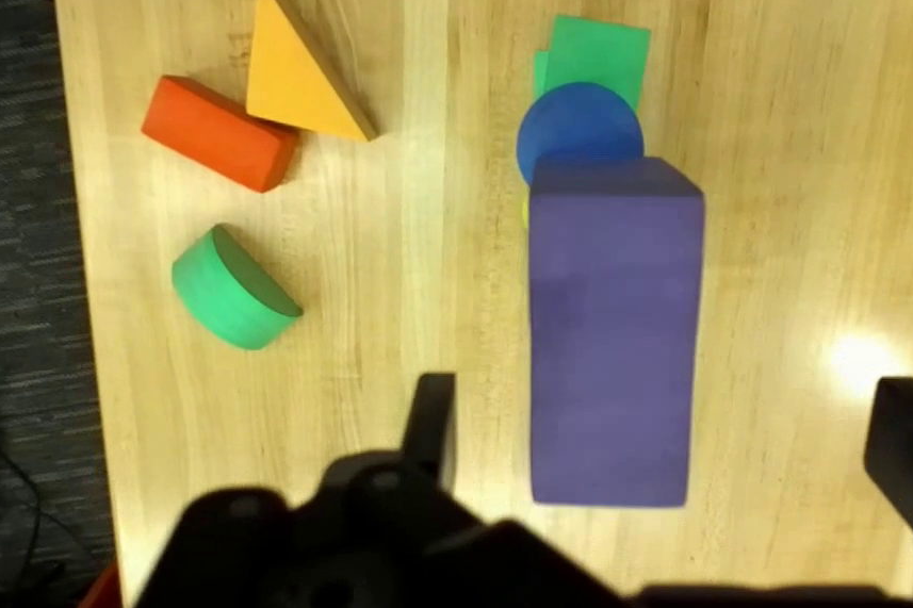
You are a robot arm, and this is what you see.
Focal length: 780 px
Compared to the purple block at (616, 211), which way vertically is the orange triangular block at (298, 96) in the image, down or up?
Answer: up
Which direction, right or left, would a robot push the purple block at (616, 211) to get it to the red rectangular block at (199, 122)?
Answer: left
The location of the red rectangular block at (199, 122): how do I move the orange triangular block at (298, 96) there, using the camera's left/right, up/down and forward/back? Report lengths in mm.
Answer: left 58 mm, down 15 mm, forward 2 mm
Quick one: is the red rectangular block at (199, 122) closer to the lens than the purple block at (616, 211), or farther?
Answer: farther
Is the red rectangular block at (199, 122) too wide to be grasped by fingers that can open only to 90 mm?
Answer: no
